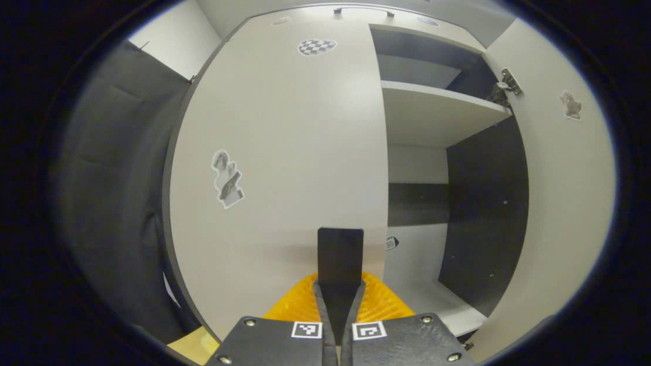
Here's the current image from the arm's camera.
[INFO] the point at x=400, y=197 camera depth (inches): 17.6
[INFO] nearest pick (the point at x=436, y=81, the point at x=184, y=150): point at x=184, y=150
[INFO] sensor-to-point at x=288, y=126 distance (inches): 6.6
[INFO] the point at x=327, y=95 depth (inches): 6.6
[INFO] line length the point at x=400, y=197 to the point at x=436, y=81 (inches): 14.5
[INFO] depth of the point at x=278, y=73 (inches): 6.9
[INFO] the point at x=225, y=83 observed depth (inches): 7.1
